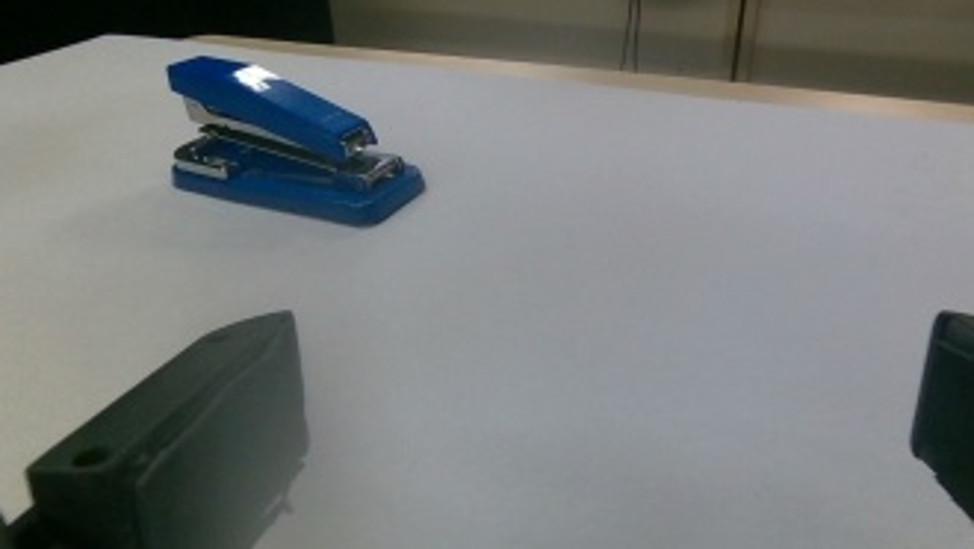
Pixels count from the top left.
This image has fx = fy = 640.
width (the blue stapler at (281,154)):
58 mm
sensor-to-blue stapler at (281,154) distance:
307 mm
